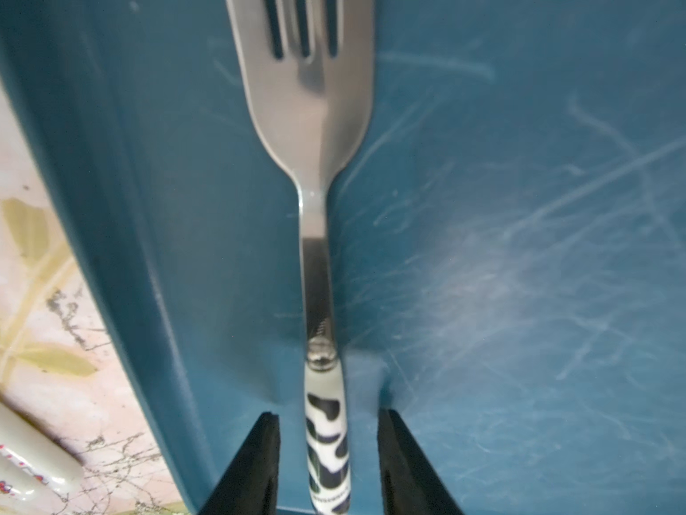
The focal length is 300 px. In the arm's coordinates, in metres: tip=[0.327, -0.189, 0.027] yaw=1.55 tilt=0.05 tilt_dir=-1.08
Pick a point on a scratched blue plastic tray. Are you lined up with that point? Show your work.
Scratched blue plastic tray: pixel (545, 196)
Going straight down, the gripper lands at: (330, 430)
Gap right in the image ≈ 0.044 m
Gap up in the image ≈ 0.072 m
Image right, in the arm's axes = (cos(yaw), sin(yaw)) = (cos(1.55), sin(1.55)) = (0.021, 1.000)
Image up, in the arm's axes = (-sin(yaw), cos(yaw)) = (-1.000, 0.021)
Move = gap right × image right + gap up × image up = 0.044 × (0.021, 1.000) + 0.072 × (-1.000, 0.021) = (-0.071, 0.046) m
Target = tip + move = (0.327, -0.189) + (-0.071, 0.046) = (0.256, -0.143) m
Length of the move = √((-0.071)² + 0.046²) = 0.085 m
Lined up (within 0.02 m)? 0.085 ≥ 0.02, so no
